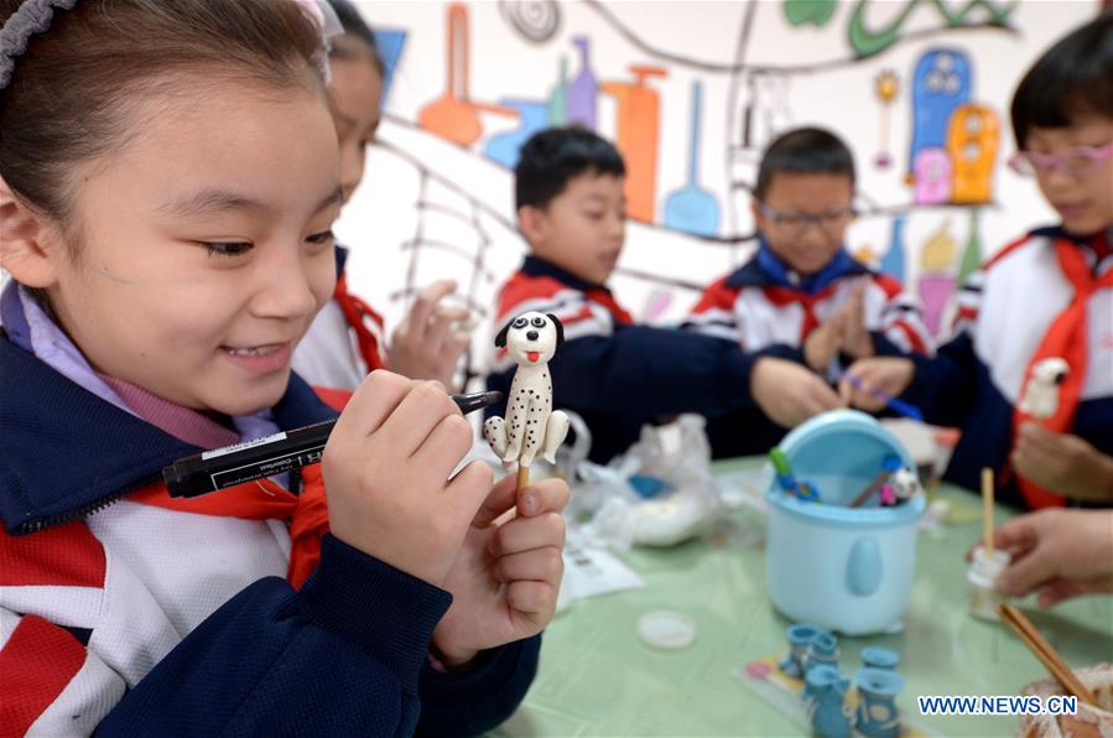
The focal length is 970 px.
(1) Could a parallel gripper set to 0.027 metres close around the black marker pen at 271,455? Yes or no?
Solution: Yes
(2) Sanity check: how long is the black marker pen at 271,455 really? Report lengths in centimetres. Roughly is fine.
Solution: 13 centimetres
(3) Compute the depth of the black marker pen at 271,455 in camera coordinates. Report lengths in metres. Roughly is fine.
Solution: 0.36 metres
